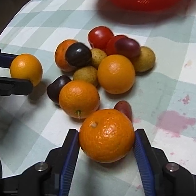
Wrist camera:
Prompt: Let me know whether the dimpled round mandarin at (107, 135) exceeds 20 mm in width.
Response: yes

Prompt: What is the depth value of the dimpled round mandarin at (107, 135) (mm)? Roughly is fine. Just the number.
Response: 105

